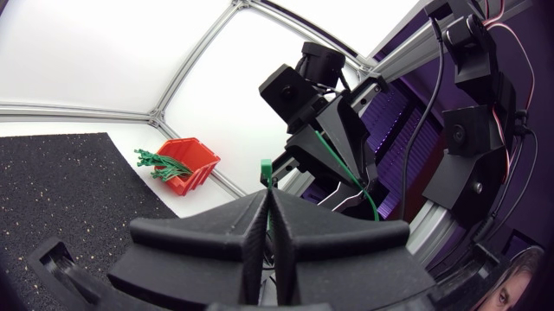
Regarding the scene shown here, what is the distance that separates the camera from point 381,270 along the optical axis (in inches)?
1.25

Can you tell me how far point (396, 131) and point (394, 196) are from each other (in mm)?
912

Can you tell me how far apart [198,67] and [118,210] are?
2.385 feet

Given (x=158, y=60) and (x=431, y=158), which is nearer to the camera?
(x=158, y=60)

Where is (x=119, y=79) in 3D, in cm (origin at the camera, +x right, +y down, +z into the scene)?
(-56.0, -22.9, 55.1)

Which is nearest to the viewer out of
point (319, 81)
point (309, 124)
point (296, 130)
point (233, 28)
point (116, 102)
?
point (309, 124)

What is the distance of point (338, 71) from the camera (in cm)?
24.3

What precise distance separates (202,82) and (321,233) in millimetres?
915

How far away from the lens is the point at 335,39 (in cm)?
77.5

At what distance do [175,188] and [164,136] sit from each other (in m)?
0.39

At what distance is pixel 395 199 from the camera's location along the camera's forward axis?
227.9 centimetres

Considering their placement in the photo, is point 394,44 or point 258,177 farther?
point 394,44

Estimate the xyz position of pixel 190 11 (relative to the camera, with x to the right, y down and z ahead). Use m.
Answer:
(-0.323, -0.530, 0.628)

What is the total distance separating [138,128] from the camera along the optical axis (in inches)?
28.50

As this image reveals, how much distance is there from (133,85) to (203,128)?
0.38 m

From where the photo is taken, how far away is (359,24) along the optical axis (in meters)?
0.53

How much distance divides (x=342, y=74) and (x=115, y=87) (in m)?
0.76

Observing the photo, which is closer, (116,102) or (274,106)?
(274,106)

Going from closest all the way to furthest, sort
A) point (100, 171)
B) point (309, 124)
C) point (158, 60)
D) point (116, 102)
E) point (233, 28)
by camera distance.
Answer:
1. point (309, 124)
2. point (100, 171)
3. point (116, 102)
4. point (158, 60)
5. point (233, 28)

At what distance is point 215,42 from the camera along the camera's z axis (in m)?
0.83

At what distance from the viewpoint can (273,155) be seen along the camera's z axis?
0.82 meters

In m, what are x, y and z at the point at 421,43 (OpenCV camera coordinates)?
(0.377, -0.241, 0.328)

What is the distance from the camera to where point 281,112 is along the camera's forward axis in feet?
0.65
